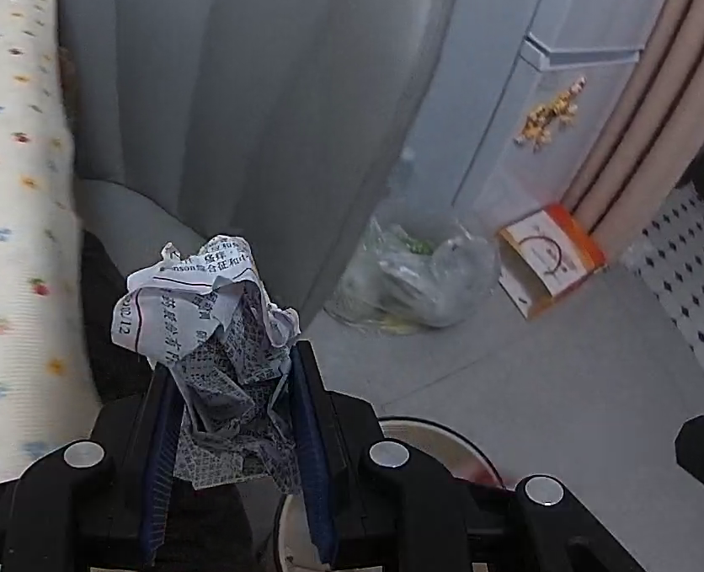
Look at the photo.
depth at the spot at (535, 140) = 37.8 inches.
lens-to-spot at (272, 362) distance = 4.3 inches.
depth at the spot at (488, 214) = 43.8 inches.
estimated 3D distance, the spot at (272, 362) to the spot at (437, 182) = 41.1 inches.
depth to the spot at (437, 182) = 43.5 inches.
